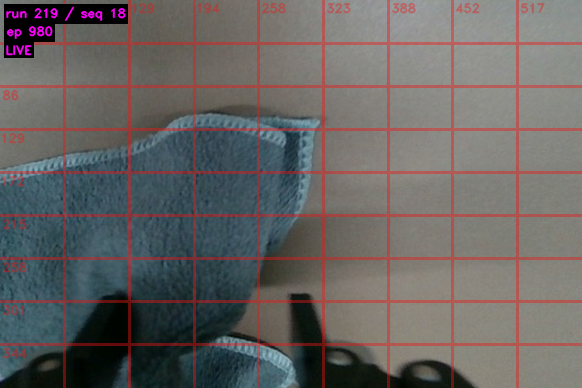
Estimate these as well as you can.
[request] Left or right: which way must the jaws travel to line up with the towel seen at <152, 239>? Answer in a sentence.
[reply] Compared with the jaws, the towel seen at <152, 239> is off to the left.
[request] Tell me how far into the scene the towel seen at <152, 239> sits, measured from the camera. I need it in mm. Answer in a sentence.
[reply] The picture puts the towel seen at <152, 239> at a depth of 155mm.
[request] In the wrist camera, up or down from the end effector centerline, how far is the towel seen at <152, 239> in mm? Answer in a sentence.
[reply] The TCP, moving up or down in the tool frame to center on the towel seen at <152, 239>, needs to go 29mm up.
